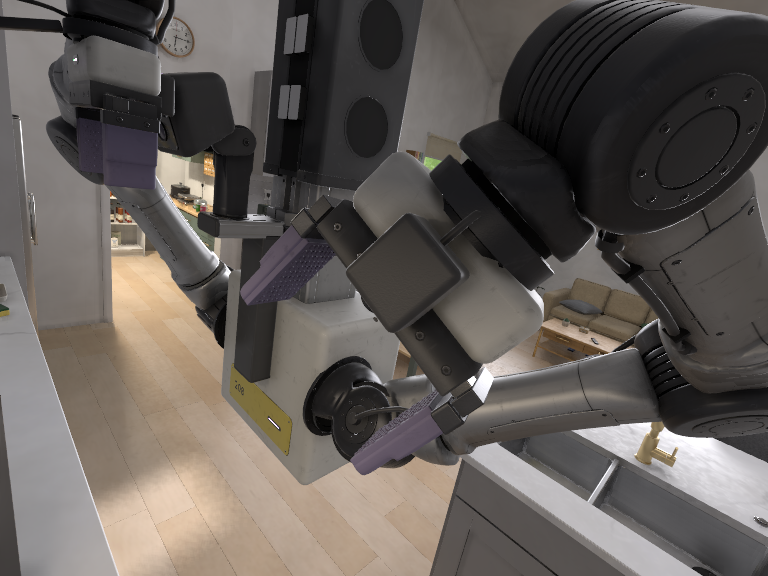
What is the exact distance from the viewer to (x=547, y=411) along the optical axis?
0.397 meters

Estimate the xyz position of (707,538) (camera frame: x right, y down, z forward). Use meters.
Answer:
(1.117, 0.865, 1.335)

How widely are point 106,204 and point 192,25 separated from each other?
175.5 cm

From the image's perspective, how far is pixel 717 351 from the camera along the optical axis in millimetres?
254

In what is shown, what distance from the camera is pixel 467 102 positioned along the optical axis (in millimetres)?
6467

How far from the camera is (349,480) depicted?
7.696 feet

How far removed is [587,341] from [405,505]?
307.9 centimetres

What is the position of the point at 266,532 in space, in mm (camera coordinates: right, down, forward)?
(-587, 1221, 1930)

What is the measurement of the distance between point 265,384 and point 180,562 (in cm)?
166.4

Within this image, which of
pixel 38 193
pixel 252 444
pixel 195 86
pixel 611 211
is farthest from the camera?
pixel 38 193

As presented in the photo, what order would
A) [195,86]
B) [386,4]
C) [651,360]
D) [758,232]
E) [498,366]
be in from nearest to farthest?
[758,232] < [651,360] < [195,86] < [386,4] < [498,366]

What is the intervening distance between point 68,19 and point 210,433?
2641 mm

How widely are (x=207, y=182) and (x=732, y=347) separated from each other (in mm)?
6230

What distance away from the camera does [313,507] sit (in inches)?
83.37

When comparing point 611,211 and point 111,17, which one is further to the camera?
point 111,17

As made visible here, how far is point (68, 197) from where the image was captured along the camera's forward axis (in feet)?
10.484

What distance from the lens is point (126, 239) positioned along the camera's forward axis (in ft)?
19.221

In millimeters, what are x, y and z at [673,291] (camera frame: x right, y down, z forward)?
(155, 2, 207)

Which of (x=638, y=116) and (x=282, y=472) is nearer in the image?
(x=638, y=116)

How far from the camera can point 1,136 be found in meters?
2.131

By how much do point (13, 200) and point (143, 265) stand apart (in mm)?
3404

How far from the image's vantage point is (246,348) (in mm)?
612

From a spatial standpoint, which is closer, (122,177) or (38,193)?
(122,177)
